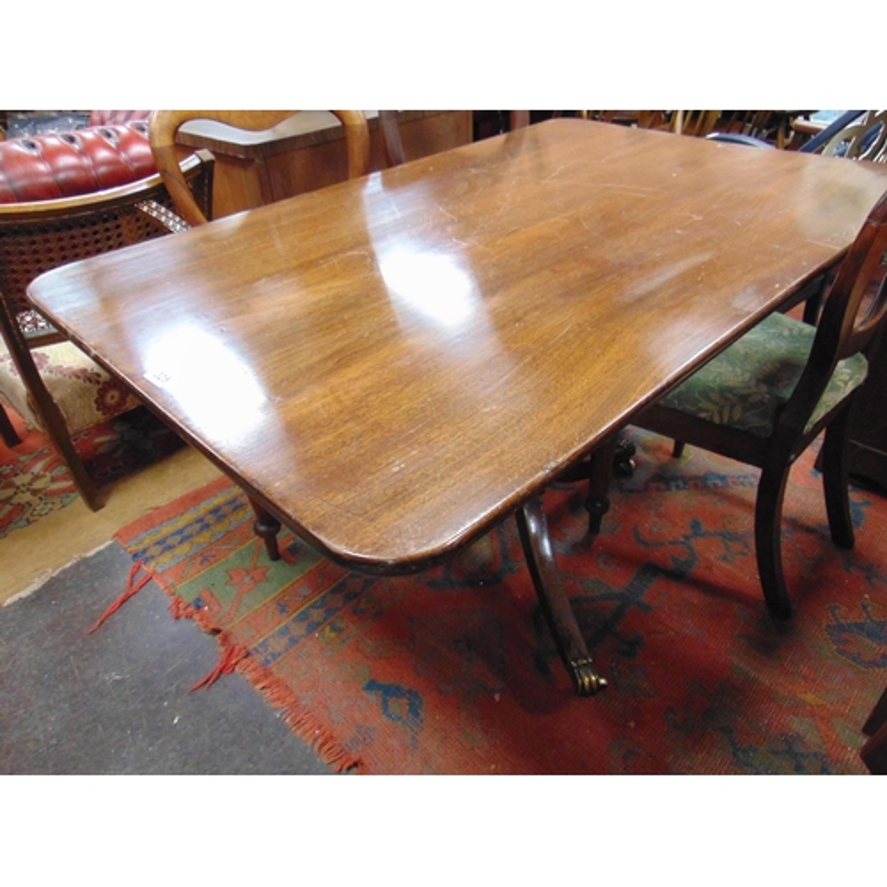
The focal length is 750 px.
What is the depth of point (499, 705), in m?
1.532
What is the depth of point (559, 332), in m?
1.090
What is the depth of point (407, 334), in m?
1.105
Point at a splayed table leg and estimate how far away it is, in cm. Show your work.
Pixel: (556, 598)
Endpoints: (524, 504), (588, 694)
Apparent size = sqrt((588 - 524)^2 + (694 - 504)^2) = 200 px
Actual size ≈ 40.7 cm
Distance = focal length * actual size / apparent size = 750 * 40.7 / 200 = 152.6 cm
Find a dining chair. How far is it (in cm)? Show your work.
Pixel: (242, 123)
Endpoints: (153, 153), (368, 133)
Apparent size = sqrt((368 - 153)^2 + (153 - 133)^2) = 216 px
Actual size ≈ 48.0 cm
Distance = focal length * actual size / apparent size = 750 * 48.0 / 216 = 166.7 cm
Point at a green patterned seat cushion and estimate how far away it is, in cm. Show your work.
Pixel: (761, 378)
Endpoints: (660, 403), (861, 355)
Apparent size = sqrt((861 - 660)^2 + (403 - 355)^2) = 207 px
Actual size ≈ 42.3 cm
Distance = focal length * actual size / apparent size = 750 * 42.3 / 207 = 153.3 cm
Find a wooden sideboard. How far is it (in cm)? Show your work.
Pixel: (307, 153)
Endpoints: (183, 153), (470, 125)
Apparent size = sqrt((470 - 183)^2 + (153 - 125)^2) = 288 px
Actual size ≈ 92.4 cm
Distance = focal length * actual size / apparent size = 750 * 92.4 / 288 = 240.6 cm
